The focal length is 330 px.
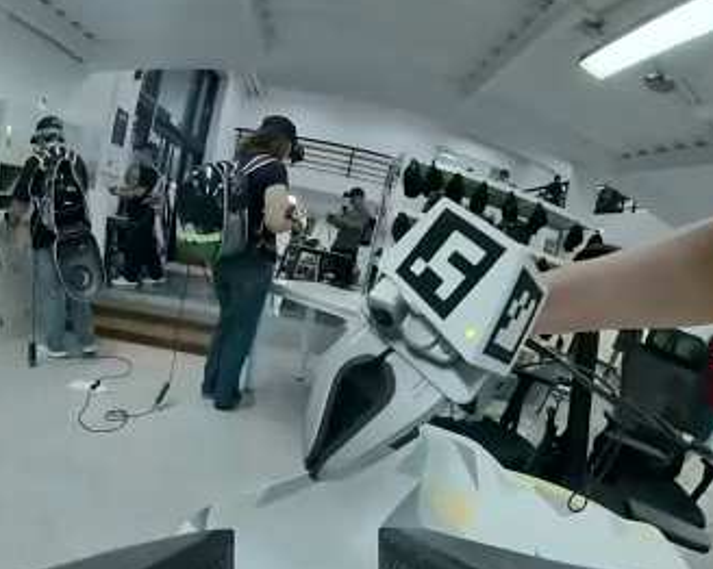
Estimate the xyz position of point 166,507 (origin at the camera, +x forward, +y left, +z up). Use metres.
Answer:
(0.902, 0.710, -0.801)

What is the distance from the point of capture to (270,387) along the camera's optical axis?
2199 millimetres

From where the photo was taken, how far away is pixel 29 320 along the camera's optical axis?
1.960 meters

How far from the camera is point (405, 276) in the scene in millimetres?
207

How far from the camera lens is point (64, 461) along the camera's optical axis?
92.0cm

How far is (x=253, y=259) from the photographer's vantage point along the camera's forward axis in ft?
5.141

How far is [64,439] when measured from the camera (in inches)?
40.96

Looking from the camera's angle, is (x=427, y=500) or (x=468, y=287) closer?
(x=468, y=287)

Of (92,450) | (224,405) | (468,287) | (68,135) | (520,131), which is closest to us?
(468,287)

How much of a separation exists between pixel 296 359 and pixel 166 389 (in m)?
1.370

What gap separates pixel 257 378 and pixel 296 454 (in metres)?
0.941

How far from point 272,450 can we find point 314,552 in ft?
4.705

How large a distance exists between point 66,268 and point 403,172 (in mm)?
2524

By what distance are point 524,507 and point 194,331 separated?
2960 millimetres

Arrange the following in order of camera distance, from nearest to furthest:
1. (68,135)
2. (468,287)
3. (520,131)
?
(468,287) → (68,135) → (520,131)

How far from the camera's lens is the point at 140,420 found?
139.0cm

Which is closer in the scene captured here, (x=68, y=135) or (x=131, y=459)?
(x=131, y=459)

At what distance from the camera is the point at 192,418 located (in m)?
1.558

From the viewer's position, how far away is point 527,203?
2791 mm

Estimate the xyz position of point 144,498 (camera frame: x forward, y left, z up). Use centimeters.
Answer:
(90.6, 80.9, -77.8)

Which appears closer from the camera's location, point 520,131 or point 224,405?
point 224,405

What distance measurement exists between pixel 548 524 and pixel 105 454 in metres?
1.608

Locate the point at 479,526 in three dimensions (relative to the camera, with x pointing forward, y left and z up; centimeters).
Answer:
(30.5, -15.3, -27.3)
